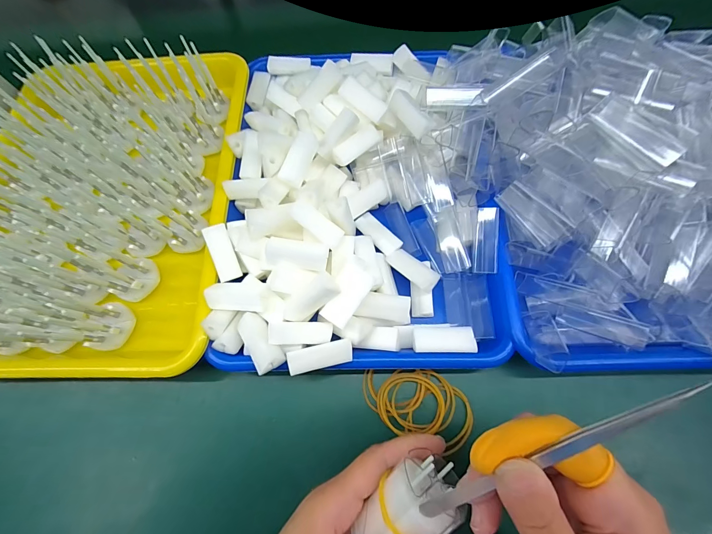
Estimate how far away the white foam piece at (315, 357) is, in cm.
22.6
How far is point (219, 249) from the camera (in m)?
0.254
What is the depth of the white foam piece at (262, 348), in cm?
23.3
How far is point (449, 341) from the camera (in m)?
0.237
